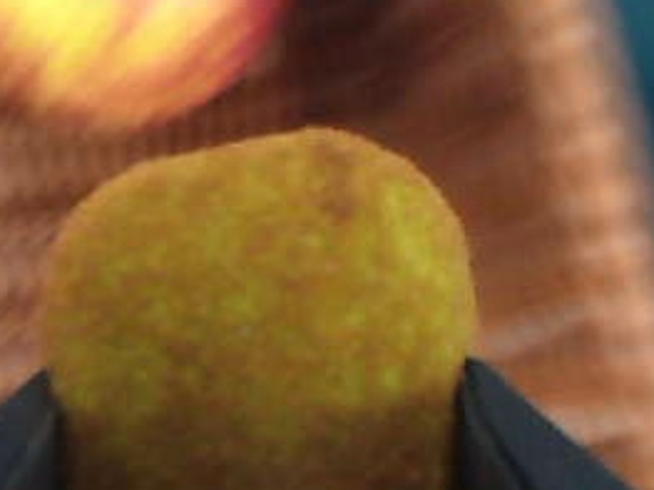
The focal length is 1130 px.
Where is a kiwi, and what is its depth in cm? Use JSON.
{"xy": [259, 299], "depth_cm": 11.2}
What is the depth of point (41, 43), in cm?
21.4
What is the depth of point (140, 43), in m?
0.208
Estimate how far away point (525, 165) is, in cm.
22.7
